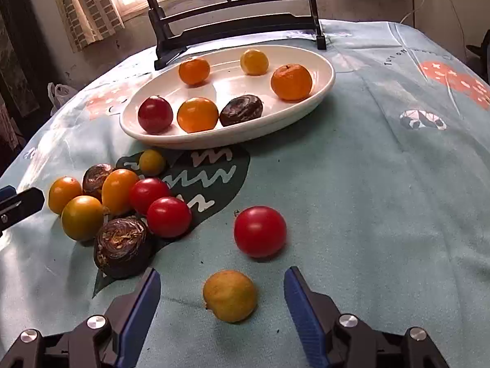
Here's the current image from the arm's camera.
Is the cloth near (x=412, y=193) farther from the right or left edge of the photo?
left
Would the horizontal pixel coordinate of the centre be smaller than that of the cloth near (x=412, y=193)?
yes
